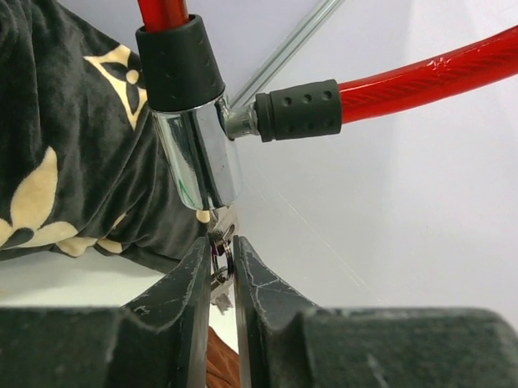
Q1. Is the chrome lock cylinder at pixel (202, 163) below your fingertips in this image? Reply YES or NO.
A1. NO.

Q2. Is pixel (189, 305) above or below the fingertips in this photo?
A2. Below.

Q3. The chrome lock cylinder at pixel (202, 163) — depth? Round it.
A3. 12 centimetres.

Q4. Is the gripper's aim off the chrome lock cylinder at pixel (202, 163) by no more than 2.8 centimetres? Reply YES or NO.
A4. NO.

